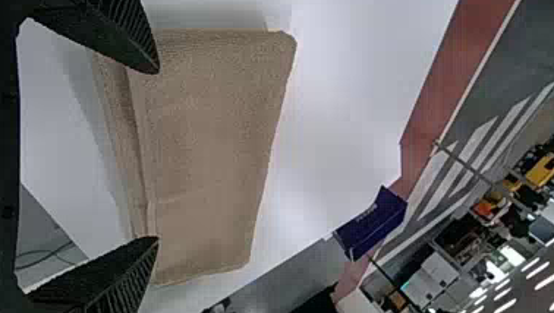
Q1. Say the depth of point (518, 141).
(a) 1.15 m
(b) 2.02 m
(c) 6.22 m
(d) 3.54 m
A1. (c)

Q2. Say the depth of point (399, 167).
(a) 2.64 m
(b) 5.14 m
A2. (a)

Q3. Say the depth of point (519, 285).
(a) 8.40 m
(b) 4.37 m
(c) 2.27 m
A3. (a)

